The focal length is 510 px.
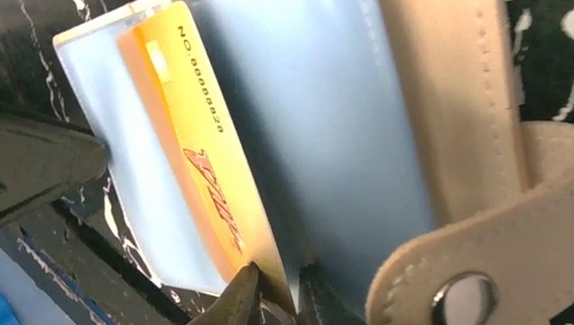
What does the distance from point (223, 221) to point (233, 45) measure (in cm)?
5.5

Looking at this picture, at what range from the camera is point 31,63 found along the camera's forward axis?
0.22 meters

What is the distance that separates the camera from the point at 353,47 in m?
0.09

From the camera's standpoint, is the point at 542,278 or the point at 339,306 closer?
the point at 542,278

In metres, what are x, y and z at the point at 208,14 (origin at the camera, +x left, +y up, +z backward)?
(0.017, 0.031, -0.111)

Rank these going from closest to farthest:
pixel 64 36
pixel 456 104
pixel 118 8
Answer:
pixel 456 104 < pixel 118 8 < pixel 64 36

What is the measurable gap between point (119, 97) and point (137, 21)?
29 millimetres

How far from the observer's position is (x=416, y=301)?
0.07 meters

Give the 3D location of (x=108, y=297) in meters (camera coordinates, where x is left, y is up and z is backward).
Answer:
(0.111, -0.084, -0.310)

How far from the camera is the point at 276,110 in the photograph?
11.0 cm

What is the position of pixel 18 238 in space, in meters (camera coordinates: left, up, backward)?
(0.200, -0.056, -0.375)

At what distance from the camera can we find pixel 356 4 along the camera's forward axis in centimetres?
8.6

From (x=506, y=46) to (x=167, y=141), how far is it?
0.10 metres

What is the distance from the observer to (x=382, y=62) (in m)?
0.09

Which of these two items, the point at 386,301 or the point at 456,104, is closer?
the point at 386,301

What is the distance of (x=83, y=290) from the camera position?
1.089 feet

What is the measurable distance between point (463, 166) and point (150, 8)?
92 mm

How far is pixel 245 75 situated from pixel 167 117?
0.04m

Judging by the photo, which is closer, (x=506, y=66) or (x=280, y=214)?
(x=506, y=66)

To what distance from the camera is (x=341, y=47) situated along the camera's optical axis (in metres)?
0.09

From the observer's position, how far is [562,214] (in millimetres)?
72

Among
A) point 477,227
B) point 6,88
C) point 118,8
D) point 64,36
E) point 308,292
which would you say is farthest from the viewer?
point 6,88

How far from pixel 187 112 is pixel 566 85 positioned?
0.279 ft
